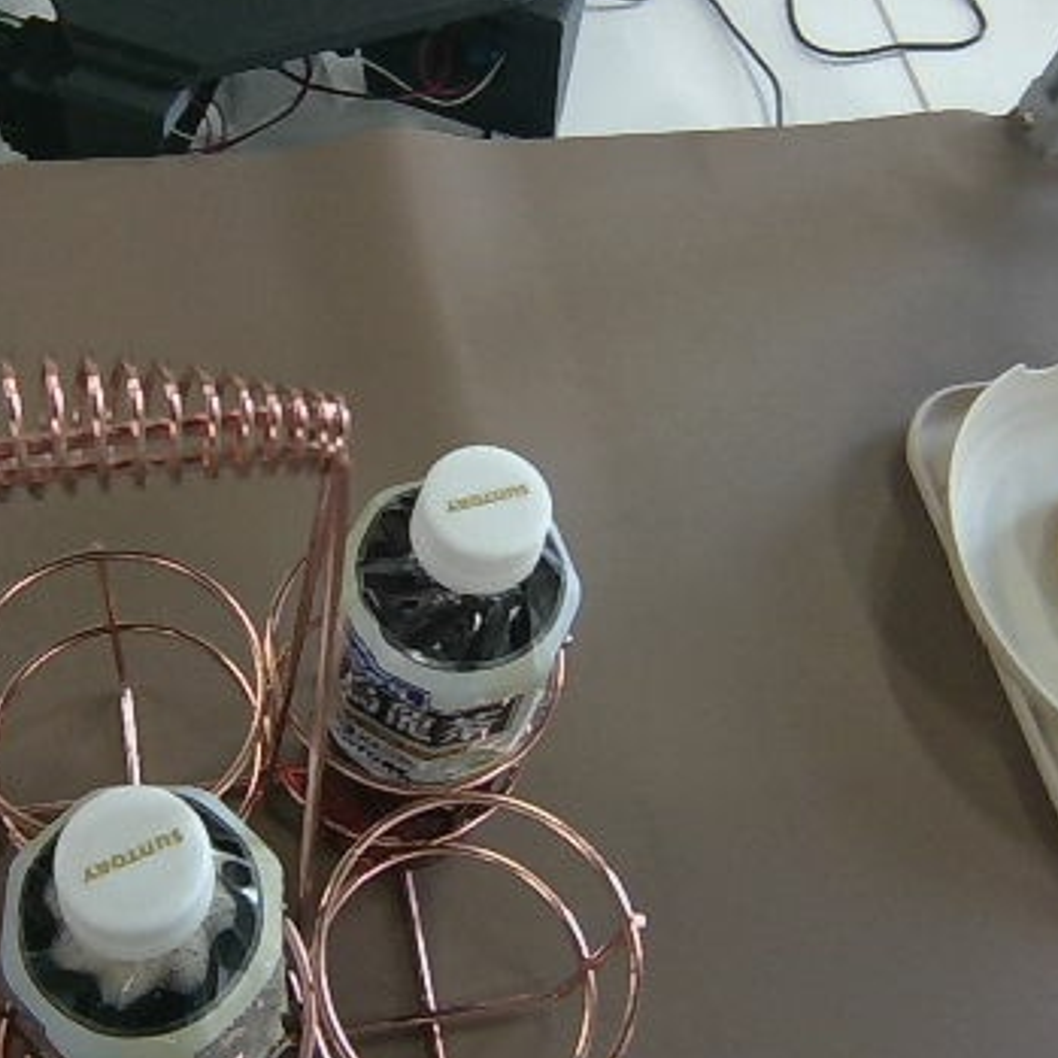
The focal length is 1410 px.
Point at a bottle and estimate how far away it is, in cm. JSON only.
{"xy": [147, 895], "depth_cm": 27.2}
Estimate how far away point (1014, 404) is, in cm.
58.8
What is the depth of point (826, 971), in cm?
49.3
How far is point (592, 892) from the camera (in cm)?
49.8
